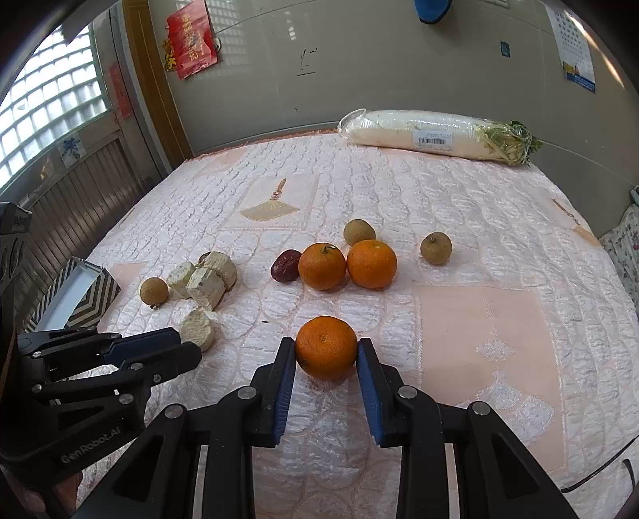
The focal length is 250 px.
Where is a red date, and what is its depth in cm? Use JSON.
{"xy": [286, 265], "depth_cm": 18.0}
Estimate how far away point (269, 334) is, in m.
0.158
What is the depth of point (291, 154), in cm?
40.1
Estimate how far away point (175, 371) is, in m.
0.113
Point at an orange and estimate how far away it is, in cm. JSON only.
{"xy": [326, 343], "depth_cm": 11.2}
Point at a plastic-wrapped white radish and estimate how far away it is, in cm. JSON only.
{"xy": [435, 137], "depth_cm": 28.6}
